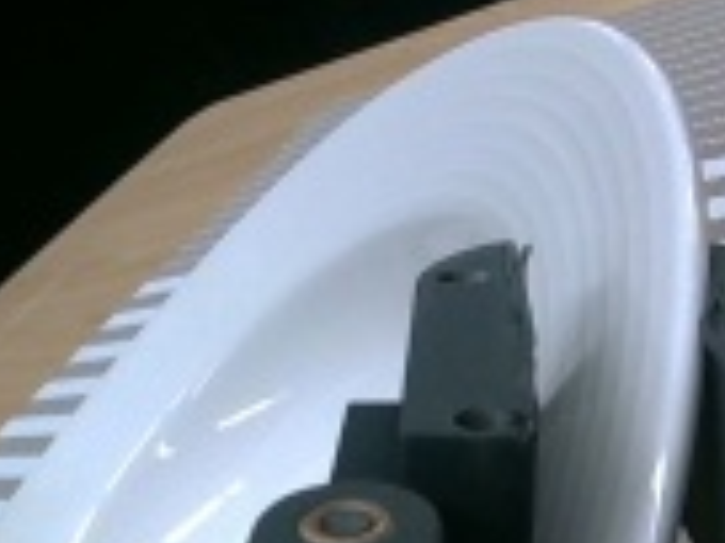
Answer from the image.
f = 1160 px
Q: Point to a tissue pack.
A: not in this picture
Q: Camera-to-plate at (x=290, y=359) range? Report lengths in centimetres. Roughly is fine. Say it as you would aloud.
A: twenty-two centimetres
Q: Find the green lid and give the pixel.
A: can't see any green lid
